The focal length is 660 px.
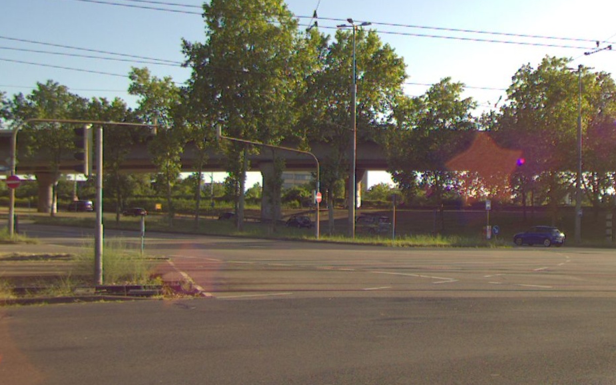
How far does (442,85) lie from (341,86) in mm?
24199

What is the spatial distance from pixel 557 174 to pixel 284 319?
59.5 m

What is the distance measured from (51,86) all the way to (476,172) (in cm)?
4898

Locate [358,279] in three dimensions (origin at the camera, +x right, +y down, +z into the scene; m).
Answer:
(1.16, 1.89, 14.74)

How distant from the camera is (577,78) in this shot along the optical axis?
2475 inches

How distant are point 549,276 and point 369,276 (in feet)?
14.9

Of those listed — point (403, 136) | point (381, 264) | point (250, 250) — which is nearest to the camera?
point (381, 264)

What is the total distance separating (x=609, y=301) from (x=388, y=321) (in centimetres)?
498

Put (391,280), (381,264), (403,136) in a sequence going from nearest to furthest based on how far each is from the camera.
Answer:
1. (391,280)
2. (381,264)
3. (403,136)

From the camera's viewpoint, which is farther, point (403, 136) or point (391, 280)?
point (403, 136)

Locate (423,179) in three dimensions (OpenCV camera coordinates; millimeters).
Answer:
(12885, -1393, 72192)

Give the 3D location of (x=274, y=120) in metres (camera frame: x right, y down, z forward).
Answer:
(-2.68, -5.78, 55.30)

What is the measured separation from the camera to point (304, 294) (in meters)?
11.8

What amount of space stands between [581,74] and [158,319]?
209 ft

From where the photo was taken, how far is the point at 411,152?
74272 mm

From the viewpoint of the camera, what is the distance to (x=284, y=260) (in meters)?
19.9

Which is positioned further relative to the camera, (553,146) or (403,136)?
(403,136)

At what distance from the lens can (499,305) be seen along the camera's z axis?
10473 mm

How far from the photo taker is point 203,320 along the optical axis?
8791mm

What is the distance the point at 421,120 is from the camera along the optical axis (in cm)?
7174

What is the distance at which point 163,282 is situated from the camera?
14.2 meters

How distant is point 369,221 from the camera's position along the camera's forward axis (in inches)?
2457

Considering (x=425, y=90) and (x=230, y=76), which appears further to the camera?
(x=425, y=90)
